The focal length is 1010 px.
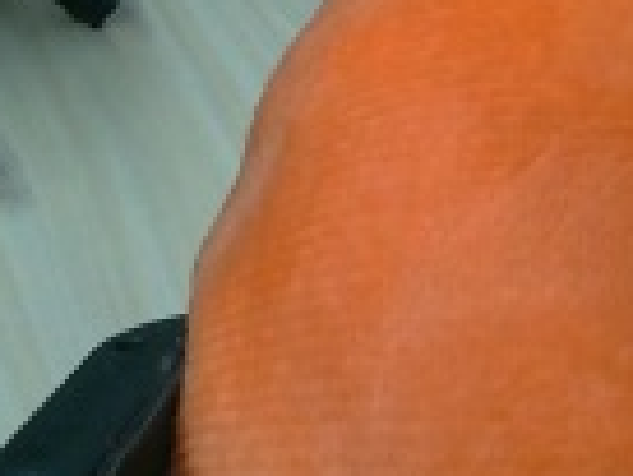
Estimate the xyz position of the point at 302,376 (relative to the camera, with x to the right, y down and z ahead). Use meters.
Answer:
(-0.001, 0.010, 0.074)

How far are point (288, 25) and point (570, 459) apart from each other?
0.340 m

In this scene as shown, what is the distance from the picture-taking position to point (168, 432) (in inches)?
3.27

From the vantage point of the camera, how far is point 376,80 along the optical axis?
0.260 feet

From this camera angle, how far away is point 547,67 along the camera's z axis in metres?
0.075

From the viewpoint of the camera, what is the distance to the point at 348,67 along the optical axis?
0.082m

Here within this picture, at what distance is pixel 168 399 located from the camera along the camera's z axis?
0.276 feet

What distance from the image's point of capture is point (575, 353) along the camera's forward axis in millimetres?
66

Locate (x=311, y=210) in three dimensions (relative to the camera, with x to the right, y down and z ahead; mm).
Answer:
(0, -2, 78)

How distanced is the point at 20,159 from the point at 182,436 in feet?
0.977

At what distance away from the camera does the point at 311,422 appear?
0.072m

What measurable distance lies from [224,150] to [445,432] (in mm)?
295

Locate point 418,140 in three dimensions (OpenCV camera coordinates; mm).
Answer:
(8, -7, 75)

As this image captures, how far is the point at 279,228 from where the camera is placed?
0.262 ft

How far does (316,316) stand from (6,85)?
336 mm

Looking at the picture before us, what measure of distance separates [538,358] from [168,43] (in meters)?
0.341

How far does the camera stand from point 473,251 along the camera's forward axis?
0.070 metres
